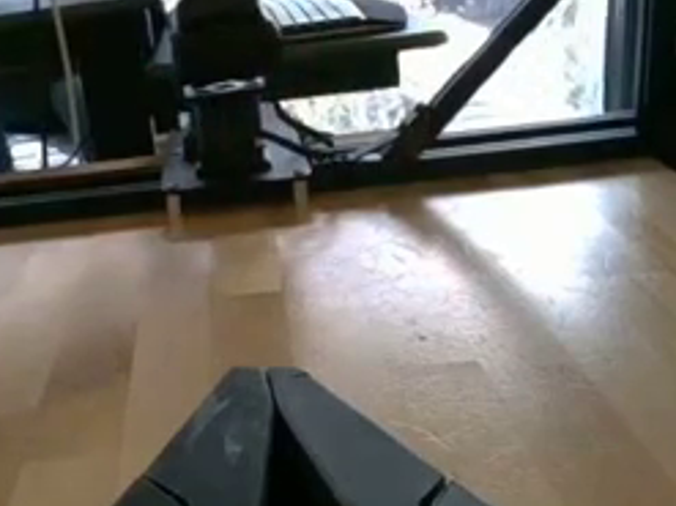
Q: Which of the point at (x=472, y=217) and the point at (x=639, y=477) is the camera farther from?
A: The point at (x=472, y=217) is the farther one.
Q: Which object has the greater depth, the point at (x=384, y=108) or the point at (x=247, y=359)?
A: The point at (x=384, y=108) is deeper.
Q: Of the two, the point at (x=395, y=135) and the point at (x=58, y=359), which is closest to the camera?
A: The point at (x=58, y=359) is closer.
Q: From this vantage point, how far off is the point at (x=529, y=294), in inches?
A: That's 22.2 in.
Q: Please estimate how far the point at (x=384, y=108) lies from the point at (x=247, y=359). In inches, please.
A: Best guess: 24.6 in.
